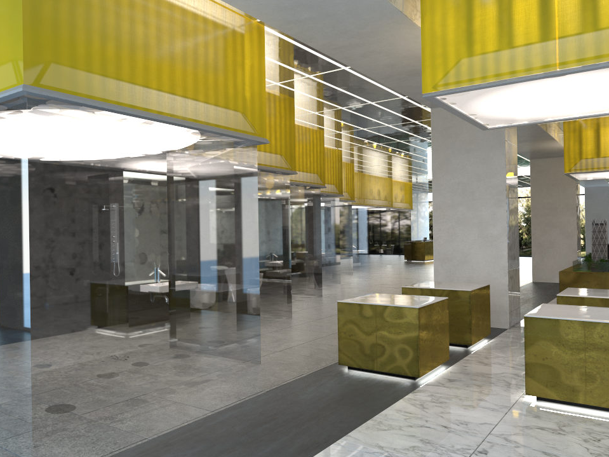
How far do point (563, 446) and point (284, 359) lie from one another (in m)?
4.59

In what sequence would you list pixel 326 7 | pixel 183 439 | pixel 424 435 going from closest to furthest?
1. pixel 183 439
2. pixel 424 435
3. pixel 326 7

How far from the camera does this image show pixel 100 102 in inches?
247

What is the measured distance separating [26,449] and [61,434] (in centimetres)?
52

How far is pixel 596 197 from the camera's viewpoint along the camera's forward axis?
46.4 metres

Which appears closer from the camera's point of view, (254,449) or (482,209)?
(254,449)

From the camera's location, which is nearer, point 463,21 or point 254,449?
point 254,449

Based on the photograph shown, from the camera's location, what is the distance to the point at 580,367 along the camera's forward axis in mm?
7817

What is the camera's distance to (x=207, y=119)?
8168 mm

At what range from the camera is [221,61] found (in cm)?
853

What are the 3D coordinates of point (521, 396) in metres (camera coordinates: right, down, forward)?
(2.85, 2.31, 8.34)

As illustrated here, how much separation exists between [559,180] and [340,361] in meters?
20.3

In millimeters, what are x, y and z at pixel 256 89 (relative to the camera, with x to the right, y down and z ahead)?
(-811, -2377, 9397)

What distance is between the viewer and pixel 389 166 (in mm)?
32034

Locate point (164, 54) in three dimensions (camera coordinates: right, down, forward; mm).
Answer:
(-1909, -2435, 7352)

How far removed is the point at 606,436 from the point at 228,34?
719 centimetres

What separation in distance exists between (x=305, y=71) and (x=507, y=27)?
18.4 feet

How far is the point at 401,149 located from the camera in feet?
84.5

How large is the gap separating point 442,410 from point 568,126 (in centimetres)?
1606

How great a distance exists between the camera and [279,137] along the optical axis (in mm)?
14232

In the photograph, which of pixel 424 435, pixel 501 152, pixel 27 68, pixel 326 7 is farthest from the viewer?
pixel 501 152

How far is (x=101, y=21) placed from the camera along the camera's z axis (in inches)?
249

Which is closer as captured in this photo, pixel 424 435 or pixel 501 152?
pixel 424 435
